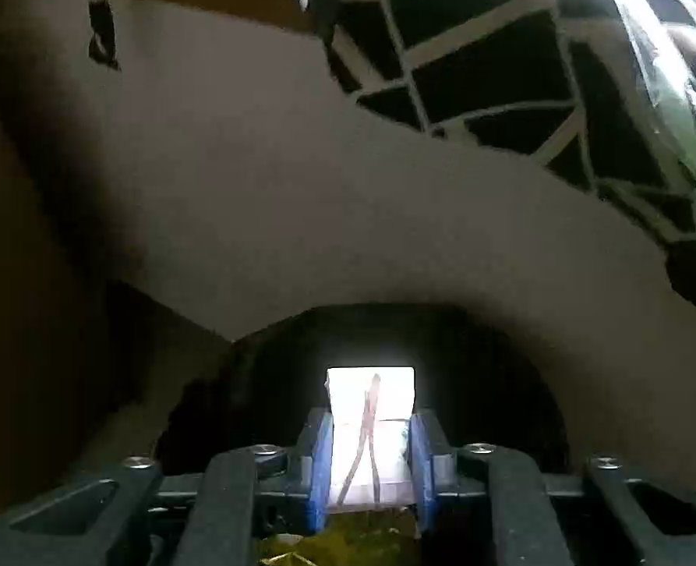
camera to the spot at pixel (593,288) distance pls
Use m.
That's 0.346 m.

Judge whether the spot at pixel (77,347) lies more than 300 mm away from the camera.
Yes.

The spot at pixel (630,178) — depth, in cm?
Somewhere near 24.6 cm.

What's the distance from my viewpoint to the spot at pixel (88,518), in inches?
Approximately 3.1 in.

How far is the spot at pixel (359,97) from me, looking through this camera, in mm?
Looks like 257 mm.

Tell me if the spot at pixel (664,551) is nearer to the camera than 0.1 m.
Yes.

